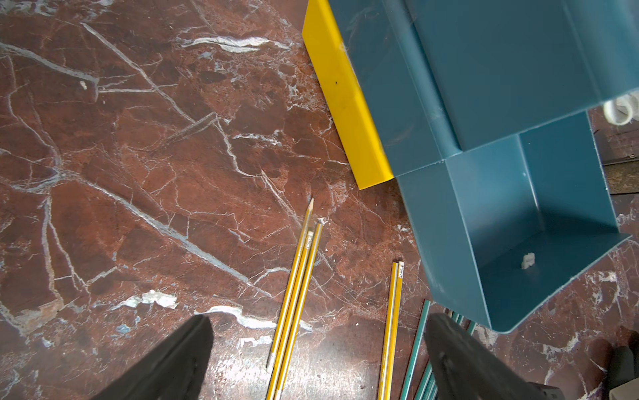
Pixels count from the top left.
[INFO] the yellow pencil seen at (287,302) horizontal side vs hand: left
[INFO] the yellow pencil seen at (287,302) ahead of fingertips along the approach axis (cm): 11.1
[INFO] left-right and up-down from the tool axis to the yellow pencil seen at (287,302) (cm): left: 3.4 and down: 11.8
